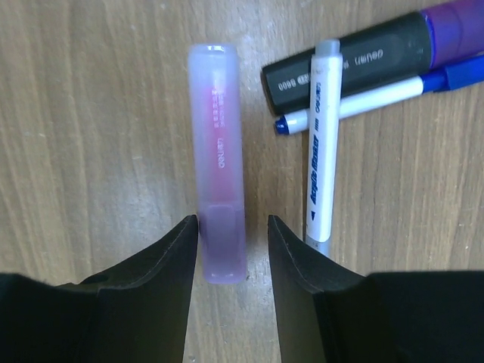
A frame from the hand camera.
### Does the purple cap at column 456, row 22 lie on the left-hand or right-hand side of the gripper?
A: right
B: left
A

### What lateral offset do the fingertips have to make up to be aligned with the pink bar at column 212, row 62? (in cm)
0.7 centimetres to the left.

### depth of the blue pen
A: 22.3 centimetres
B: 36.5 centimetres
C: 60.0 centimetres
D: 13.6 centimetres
D

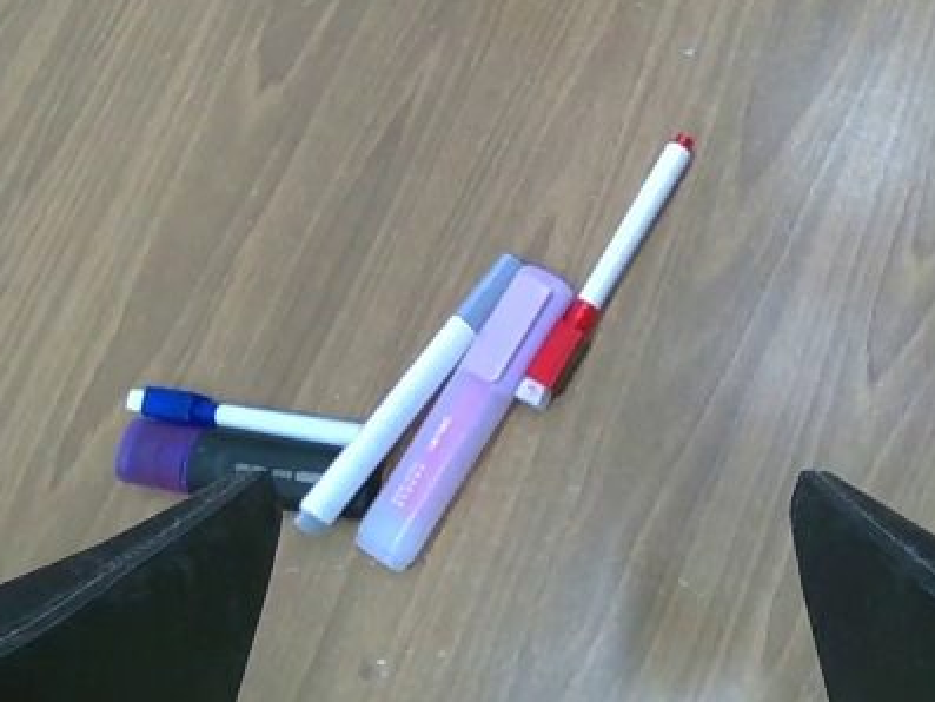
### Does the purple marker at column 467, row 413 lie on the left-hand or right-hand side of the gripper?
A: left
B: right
A

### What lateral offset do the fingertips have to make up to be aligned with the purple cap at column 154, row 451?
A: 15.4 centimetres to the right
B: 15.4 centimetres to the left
B

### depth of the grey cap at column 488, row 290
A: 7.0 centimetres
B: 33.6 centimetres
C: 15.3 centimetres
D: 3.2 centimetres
B

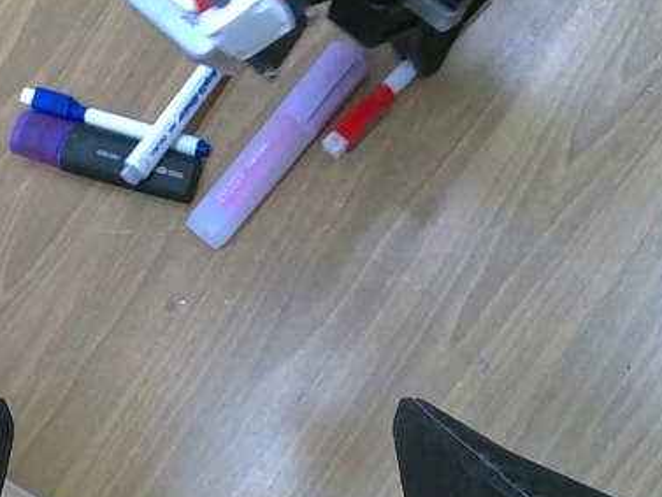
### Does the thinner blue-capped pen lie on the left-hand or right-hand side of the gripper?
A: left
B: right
A

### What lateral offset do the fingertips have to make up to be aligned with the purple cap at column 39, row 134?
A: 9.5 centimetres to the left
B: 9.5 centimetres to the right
A

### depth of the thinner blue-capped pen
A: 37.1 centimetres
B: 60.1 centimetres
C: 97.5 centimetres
A

